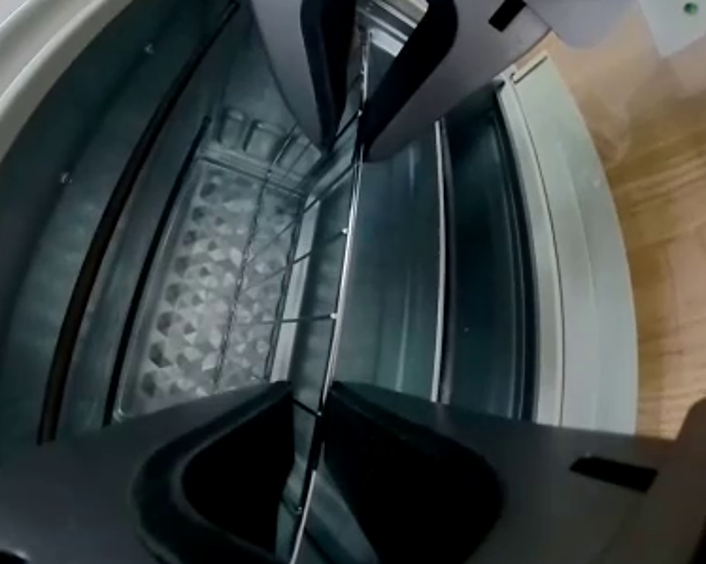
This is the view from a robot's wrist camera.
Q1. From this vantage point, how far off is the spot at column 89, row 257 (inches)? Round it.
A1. 3

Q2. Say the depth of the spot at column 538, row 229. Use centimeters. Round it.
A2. 15

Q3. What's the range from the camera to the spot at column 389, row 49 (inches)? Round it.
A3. 6

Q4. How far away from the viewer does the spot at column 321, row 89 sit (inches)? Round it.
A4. 4

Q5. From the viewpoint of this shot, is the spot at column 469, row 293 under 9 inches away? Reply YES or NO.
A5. YES

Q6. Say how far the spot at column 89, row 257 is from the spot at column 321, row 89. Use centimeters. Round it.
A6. 11

